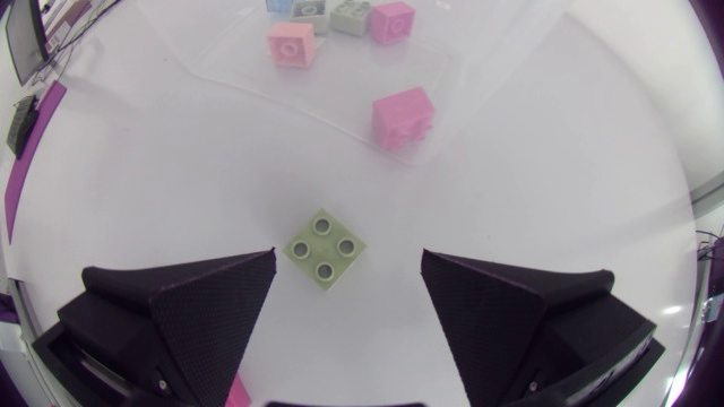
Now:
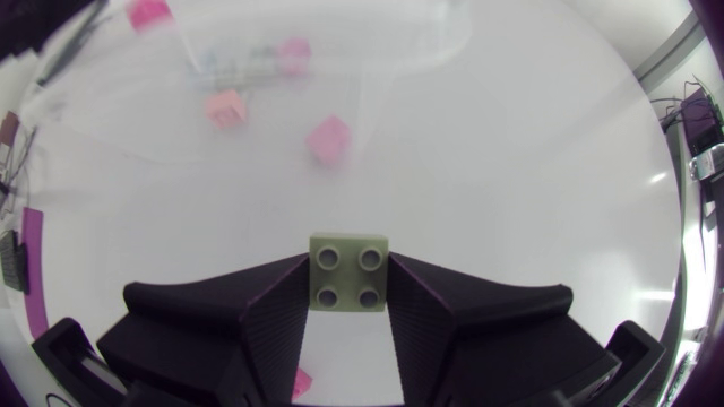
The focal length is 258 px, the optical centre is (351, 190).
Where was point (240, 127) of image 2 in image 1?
[300, 68]
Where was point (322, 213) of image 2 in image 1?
[358, 201]
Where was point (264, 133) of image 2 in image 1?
[325, 84]
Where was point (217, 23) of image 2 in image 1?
out of view
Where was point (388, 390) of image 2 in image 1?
out of view
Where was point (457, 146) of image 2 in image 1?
[538, 190]
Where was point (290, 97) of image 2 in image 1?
[370, 61]
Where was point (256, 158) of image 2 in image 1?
[303, 106]
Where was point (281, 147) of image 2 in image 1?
[339, 105]
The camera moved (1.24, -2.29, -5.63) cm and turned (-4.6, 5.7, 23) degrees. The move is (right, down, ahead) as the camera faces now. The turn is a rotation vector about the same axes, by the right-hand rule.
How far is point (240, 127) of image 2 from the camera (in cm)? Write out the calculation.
Match in image 1: (300, 68)
Lens distortion: too large to triangulate
Estimated depth ≈ 22.9 cm
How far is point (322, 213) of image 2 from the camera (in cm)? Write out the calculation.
Match in image 1: (358, 201)
Lens distortion: small
Corrected for the turn = (358, 201) rotated by (4.6, -5.7, -23) degrees = (333, 182)
Shift in y = 182 − 213 = -31 px
Pixels from centre = 182 − 190 = -8 px
Depth = (focal length × move down − pixels from centre × move ahead) / shift = (258 × (-2.29) − (-8) × (-5.63)) / (-31) = (-590.82 − 45.04) / (-31) = -635.86 / (-31) = 20.5 cm
